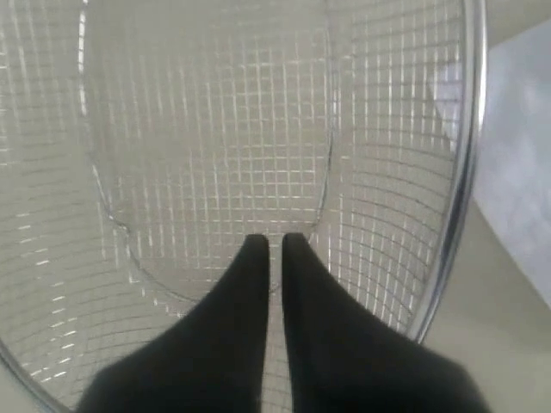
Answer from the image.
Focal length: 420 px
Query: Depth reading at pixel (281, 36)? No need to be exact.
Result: Depth: 20 cm.
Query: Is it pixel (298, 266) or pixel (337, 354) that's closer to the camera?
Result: Pixel (337, 354) is nearer.
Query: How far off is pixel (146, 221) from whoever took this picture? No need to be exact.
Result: I'd estimate 23 cm.
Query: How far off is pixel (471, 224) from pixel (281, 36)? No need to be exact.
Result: roughly 12 cm
